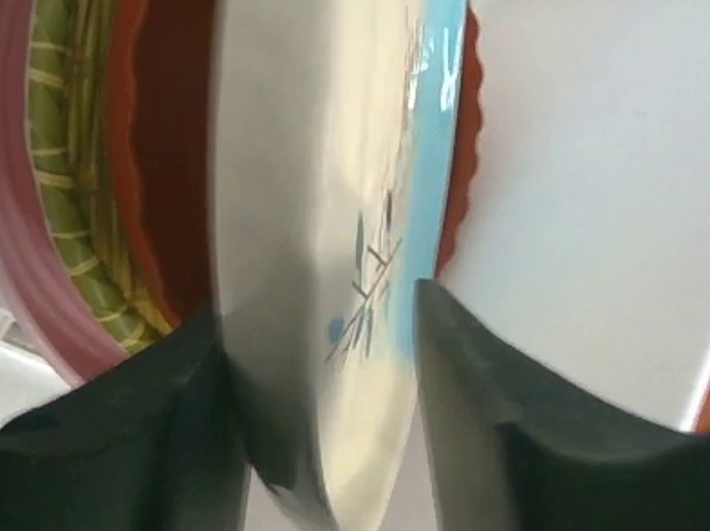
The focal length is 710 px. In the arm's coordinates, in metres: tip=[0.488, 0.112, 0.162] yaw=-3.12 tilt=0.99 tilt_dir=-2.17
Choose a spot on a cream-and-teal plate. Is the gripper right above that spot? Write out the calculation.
Cream-and-teal plate: at (324, 93)
Spot straight below the gripper: (113, 227)
Offset right in the picture: about -0.037 m (measured parallel to the ground, though from here the point appears right of the landing spot)
Offset up in the picture: about 0.040 m
Picture right, in the arm's axes = (cos(yaw), sin(yaw)) = (cos(-3.12), sin(-3.12)) = (-1.000, -0.022)
Picture up, in the arm's axes = (-sin(yaw), cos(yaw)) = (0.022, -1.000)
Move = offset right * picture right + offset up * picture up = -0.037 * (-1.000, -0.022) + 0.040 * (0.022, -1.000) = (0.038, -0.039) m
Target = tip + move = (0.488, 0.112) + (0.038, -0.039) = (0.526, 0.073) m
Distance to move = sqrt(0.038^2 + (-0.039)^2) = 0.054 m
Lined up (within 0.02 m)? 0.054 >= 0.02, so no
